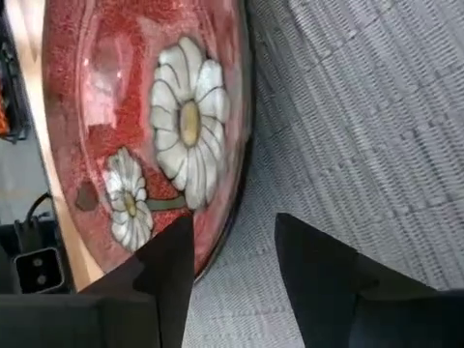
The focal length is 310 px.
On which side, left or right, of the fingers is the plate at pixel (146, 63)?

left

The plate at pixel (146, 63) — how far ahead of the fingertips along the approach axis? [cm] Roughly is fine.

8 centimetres

